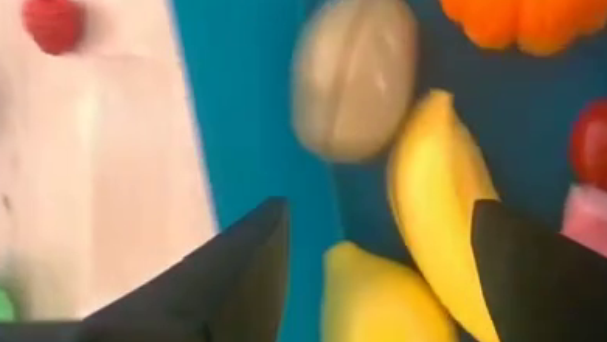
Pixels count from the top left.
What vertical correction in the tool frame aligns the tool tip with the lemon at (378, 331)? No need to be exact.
down: 5cm

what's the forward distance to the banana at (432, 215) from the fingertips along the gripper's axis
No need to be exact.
about 4cm

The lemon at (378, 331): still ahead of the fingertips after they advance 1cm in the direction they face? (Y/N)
Y

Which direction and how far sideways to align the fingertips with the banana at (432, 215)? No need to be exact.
right: 2cm

